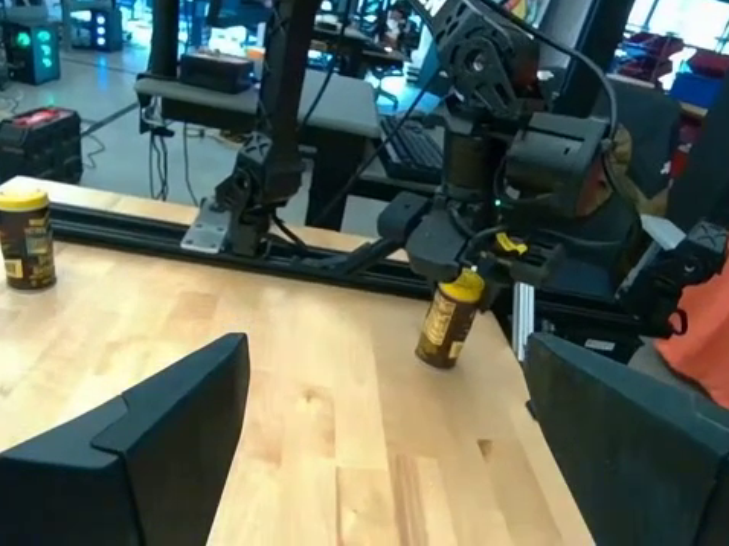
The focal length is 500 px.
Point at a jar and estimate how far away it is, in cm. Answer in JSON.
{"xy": [447, 321], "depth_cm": 53.7}
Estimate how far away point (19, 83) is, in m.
4.116
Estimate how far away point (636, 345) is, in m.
0.733
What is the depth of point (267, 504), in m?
0.376
